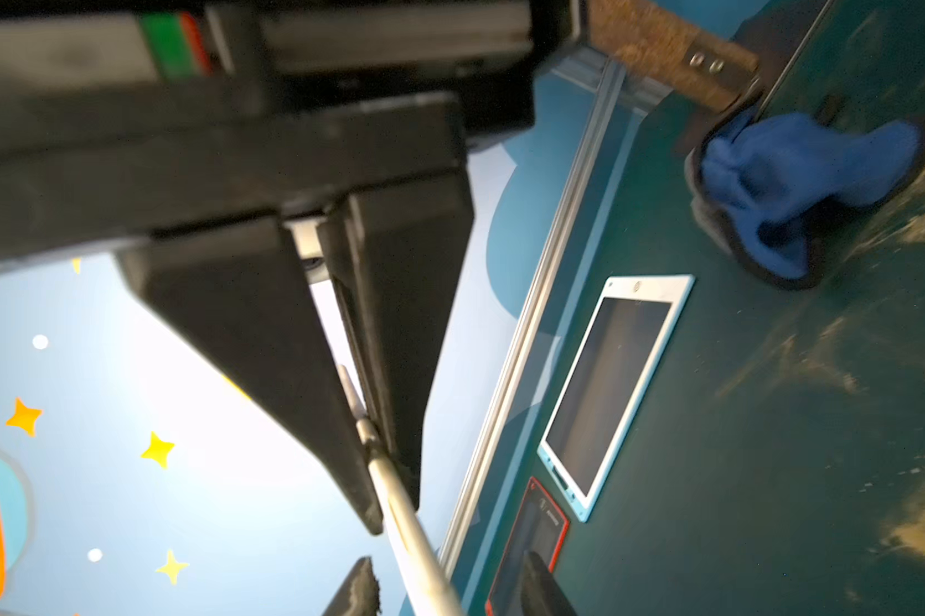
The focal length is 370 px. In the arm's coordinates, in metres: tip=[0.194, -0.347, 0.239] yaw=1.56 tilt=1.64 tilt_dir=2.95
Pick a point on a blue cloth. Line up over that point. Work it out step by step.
Blue cloth: at (785, 178)
Going straight down, the gripper lands: right of the picture
Gap right in the picture ≈ 0.194 m (measured in the arm's xy plane; from this camera angle, the point appears left of the landing spot)
Gap up in the picture ≈ 0.203 m
Picture right, in the arm's axes = (cos(yaw), sin(yaw)) = (cos(1.56), sin(1.56)) = (0.011, 1.000)
Picture up, in the arm's axes = (-sin(yaw), cos(yaw)) = (-1.000, 0.011)
Move = gap right × picture right + gap up × picture up = 0.194 × (0.011, 1.000) + 0.203 × (-1.000, 0.011) = (-0.201, 0.196) m
Target = tip + move = (0.194, -0.347) + (-0.201, 0.196) = (-0.007, -0.151) m
Distance to move = √((-0.201)² + 0.196²) = 0.281 m
Lined up already (within 0.02 m)? 0.281 ≥ 0.02, so no
